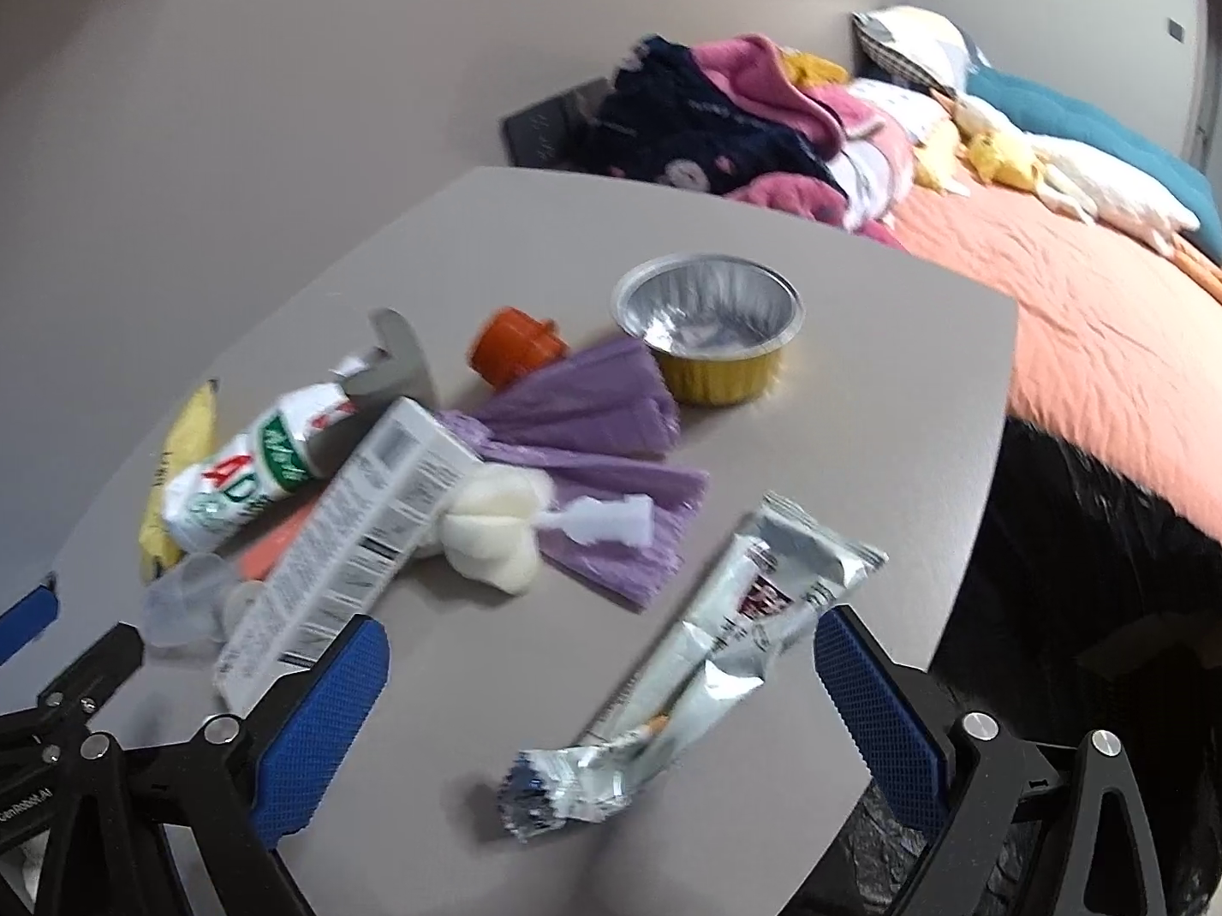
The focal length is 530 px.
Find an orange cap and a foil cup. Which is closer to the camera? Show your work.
Orange cap: at (512, 344), depth ~ 22.1 cm
Foil cup: at (709, 330), depth ~ 25.7 cm
Comparison: 22.1 < 25.7
Answer: orange cap
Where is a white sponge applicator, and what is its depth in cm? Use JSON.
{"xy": [505, 527], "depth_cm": 18.4}
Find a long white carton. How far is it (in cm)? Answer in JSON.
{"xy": [341, 544], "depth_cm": 16.1}
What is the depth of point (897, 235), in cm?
74.6
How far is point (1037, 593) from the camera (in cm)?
34.1
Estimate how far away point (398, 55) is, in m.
0.334
